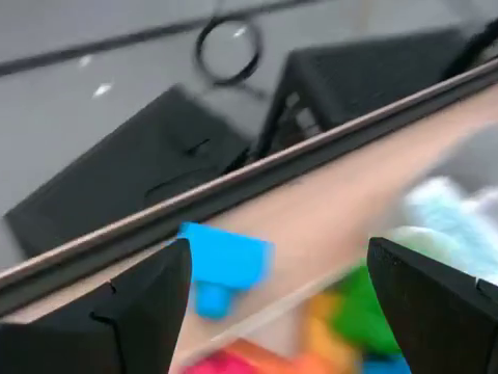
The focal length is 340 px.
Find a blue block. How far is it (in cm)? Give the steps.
Position in the image: (230, 256)
Edges: (207, 317), (229, 231)
Size in the image = sqrt((229 - 207)^2 + (317 - 231)^2) = 89 px
Physical size ≈ 5.9 cm
Distance from the camera = focal length * physical size / size in the image = 340 * 5.9 / 89 = 22.5 cm
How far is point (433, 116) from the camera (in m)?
0.375
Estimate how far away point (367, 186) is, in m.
0.318
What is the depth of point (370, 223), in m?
0.302
